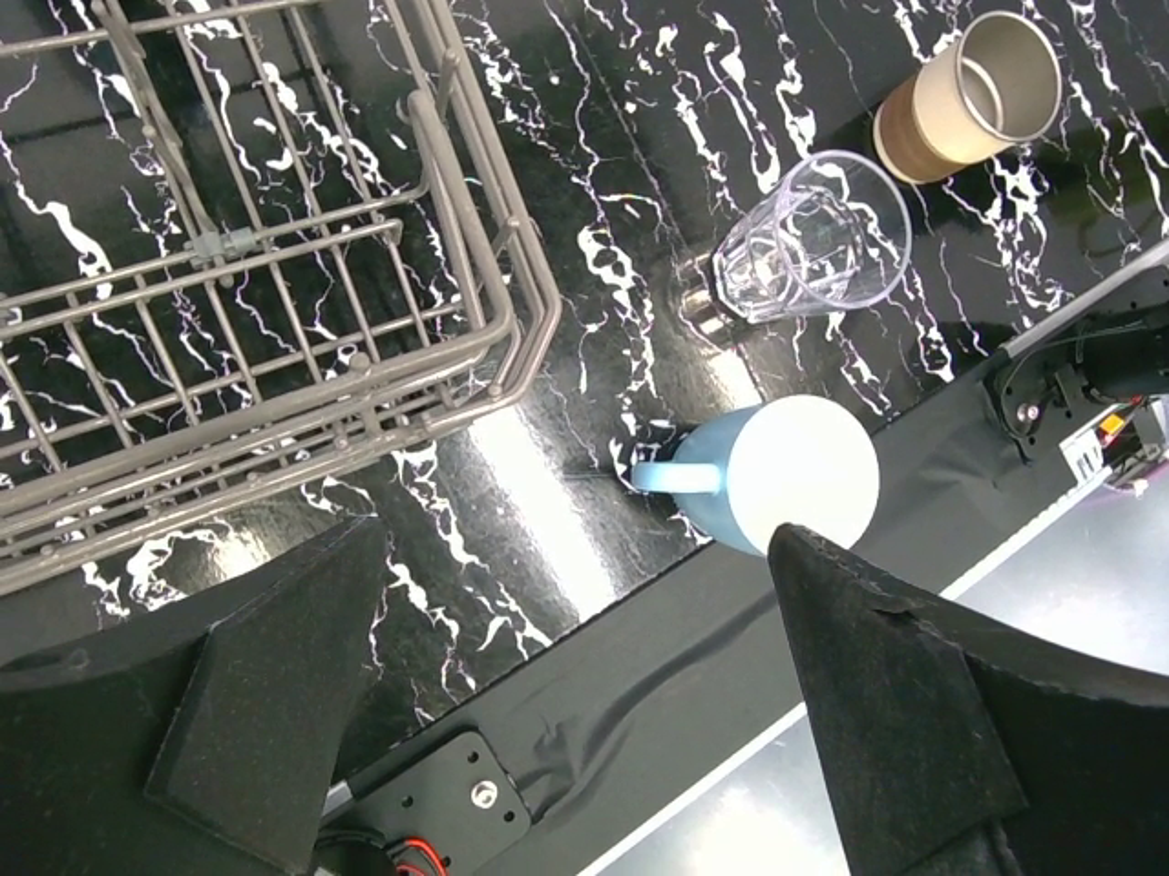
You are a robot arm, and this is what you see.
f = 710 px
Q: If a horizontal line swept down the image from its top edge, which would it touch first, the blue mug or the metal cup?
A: the metal cup
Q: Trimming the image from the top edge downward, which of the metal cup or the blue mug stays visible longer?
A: the blue mug
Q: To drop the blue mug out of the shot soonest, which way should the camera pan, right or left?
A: left
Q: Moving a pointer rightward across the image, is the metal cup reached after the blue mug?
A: yes
